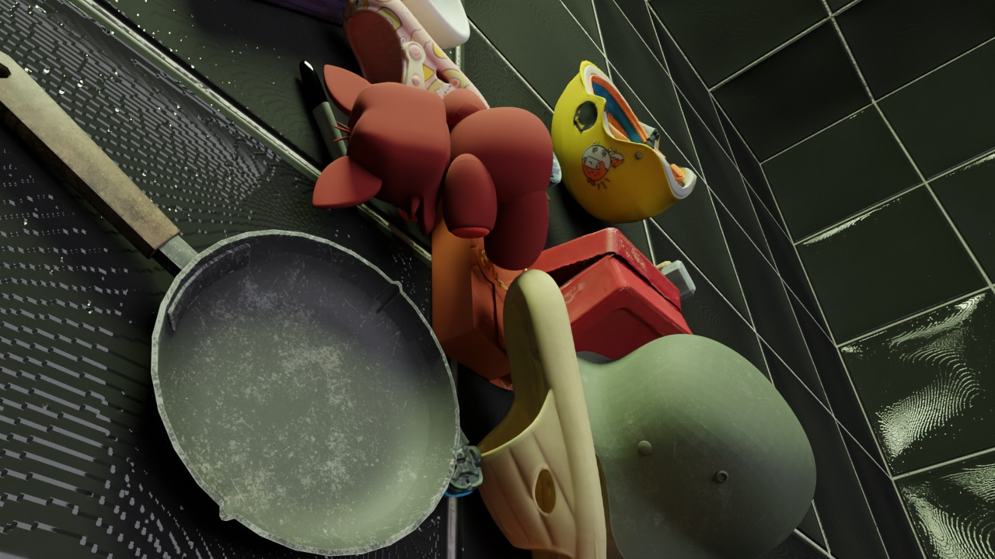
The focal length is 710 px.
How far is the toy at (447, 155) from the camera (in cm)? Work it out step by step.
Edges: (325, 81), (553, 156)
Physical size ≈ 20.0 cm
Size in the image = sqrt((553 - 325)^2 + (156 - 81)^2) = 240 px
Depth = focal length * physical size / size in the image = 710 * 20.0 / 240 = 59.2 cm
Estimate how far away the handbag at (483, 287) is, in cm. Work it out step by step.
Edges: (440, 208), (511, 388)
Physical size ≈ 18.1 cm
Size in the image = sqrt((511 - 440)^2 + (388 - 208)^2) = 193 px
Depth = focal length * physical size / size in the image = 710 * 18.1 / 193 = 66.6 cm
